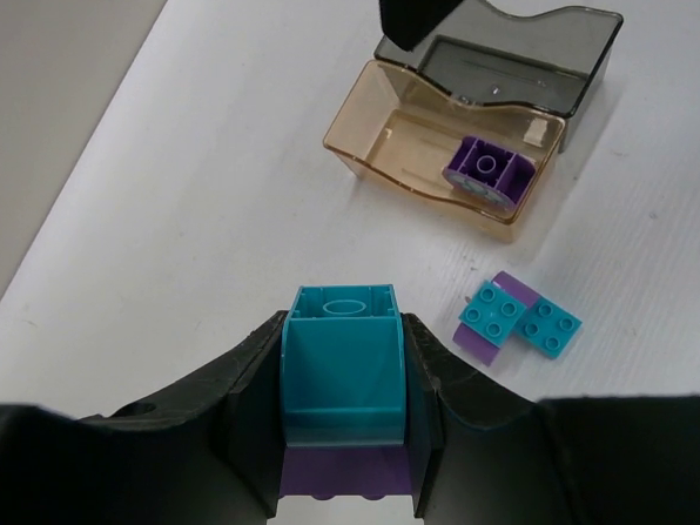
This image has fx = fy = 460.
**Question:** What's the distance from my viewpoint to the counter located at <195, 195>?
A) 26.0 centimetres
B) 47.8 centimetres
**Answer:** B

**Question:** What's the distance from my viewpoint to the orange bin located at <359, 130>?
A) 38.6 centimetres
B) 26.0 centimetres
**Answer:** A

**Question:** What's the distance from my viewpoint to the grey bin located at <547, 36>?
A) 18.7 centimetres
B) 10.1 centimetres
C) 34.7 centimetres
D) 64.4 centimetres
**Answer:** C

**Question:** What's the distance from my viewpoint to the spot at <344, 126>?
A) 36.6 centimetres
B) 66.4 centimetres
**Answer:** A

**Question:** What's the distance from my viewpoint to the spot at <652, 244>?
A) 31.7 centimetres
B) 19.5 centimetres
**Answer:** A

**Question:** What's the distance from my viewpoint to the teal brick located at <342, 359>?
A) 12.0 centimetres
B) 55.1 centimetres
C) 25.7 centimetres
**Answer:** A

